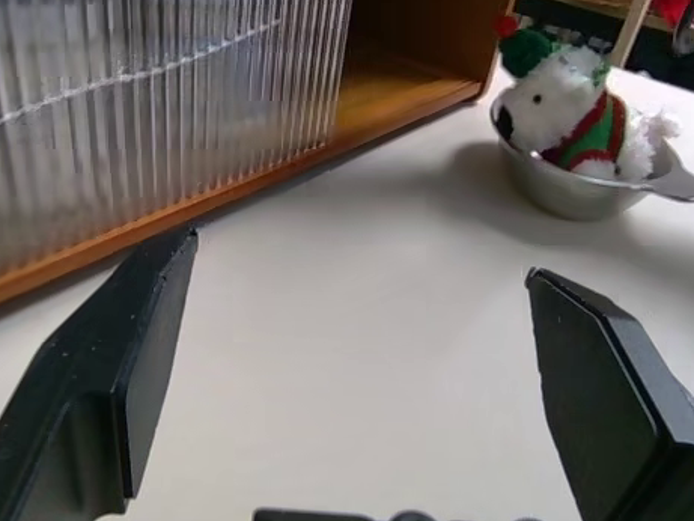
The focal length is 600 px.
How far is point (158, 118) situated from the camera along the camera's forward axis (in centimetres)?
25.4

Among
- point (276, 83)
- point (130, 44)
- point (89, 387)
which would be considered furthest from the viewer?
point (276, 83)

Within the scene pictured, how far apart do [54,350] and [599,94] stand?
1.186ft

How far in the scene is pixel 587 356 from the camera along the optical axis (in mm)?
91

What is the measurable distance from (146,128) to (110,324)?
0.20 meters

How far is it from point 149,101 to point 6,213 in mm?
72

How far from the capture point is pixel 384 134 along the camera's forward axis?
0.42 metres

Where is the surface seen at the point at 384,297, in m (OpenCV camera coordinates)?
(0.018, 0.017, 0.286)

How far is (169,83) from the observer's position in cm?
24.9

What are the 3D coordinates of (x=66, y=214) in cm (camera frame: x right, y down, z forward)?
(-11.6, -1.9, 24.1)

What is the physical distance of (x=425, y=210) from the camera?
35.7 centimetres

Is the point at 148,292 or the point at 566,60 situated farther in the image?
the point at 566,60

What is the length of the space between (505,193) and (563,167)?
0.04m

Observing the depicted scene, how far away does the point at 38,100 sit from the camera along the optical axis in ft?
0.68

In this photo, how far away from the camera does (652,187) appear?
13.44 inches

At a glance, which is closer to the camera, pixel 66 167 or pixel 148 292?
pixel 148 292

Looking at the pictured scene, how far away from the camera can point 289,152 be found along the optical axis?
338 millimetres

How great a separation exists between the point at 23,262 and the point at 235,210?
115 millimetres

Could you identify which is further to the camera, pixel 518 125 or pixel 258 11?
pixel 518 125

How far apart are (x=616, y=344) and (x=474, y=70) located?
0.45 m

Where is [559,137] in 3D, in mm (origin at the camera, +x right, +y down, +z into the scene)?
(132, -77, 369)

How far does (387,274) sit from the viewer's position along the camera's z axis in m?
0.30

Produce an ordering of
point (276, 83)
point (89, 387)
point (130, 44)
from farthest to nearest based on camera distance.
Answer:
point (276, 83)
point (130, 44)
point (89, 387)
